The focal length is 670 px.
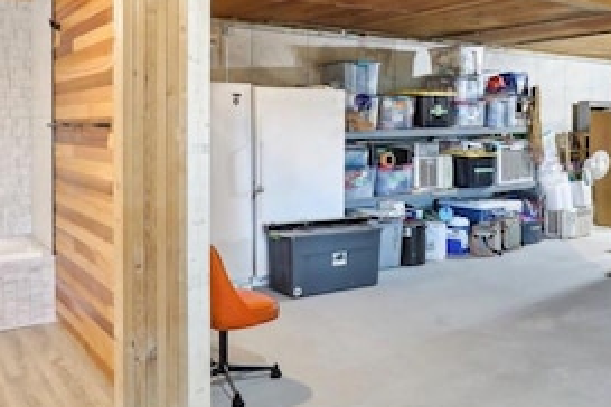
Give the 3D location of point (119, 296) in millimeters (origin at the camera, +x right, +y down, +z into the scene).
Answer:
(-663, 330, 2724)

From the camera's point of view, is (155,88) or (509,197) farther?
(509,197)

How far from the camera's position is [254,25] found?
20.6 ft

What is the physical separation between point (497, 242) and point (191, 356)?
4.67m

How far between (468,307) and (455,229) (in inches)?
75.8

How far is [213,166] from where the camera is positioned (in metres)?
5.49

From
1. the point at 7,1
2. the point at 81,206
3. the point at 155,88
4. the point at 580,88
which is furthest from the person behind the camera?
the point at 580,88

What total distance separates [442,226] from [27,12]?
3.99m

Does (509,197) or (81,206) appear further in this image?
(509,197)

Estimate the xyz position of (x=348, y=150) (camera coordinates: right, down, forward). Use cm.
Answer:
(43, -51, 640)

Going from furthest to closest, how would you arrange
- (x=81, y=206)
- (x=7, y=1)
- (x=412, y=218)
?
(x=412, y=218), (x=7, y=1), (x=81, y=206)

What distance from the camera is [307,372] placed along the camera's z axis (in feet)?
12.6

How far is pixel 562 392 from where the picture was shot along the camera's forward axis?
332 cm

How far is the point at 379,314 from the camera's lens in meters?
4.88

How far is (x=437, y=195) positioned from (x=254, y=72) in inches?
89.9

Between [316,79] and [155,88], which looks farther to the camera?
[316,79]

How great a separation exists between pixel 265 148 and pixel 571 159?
480 centimetres

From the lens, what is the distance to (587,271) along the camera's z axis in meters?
5.85

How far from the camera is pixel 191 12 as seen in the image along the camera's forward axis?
2666 millimetres

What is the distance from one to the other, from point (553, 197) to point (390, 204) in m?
2.25

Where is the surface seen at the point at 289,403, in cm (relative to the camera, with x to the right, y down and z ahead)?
(-5, 95, 343)

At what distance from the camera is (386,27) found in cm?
655

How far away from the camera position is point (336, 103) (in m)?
5.88
